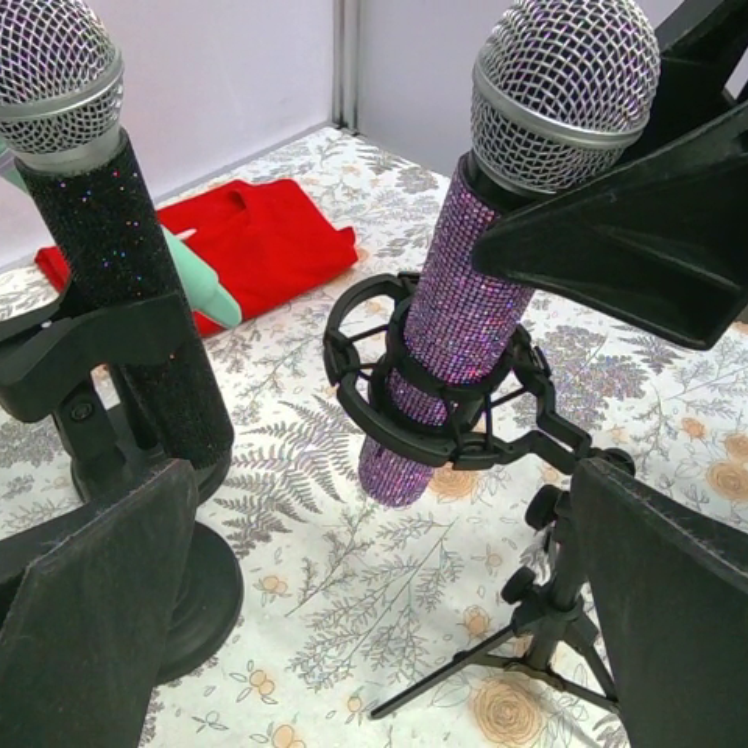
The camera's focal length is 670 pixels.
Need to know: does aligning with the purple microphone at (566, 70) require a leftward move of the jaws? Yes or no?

No.

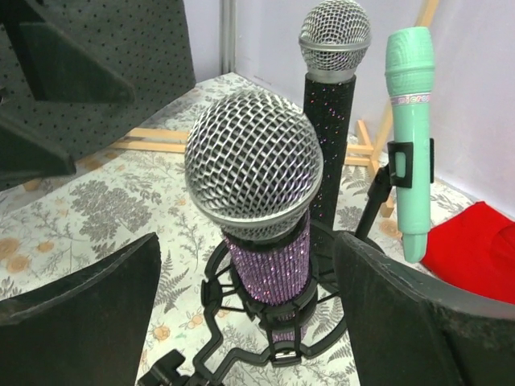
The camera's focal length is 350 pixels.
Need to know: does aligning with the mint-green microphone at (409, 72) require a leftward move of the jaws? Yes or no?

No.

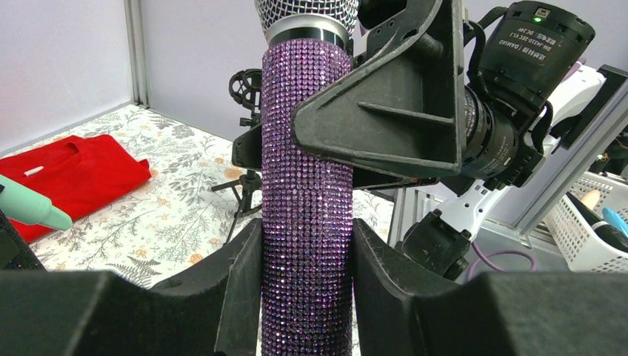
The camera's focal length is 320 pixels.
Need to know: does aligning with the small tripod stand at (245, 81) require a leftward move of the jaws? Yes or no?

Yes.

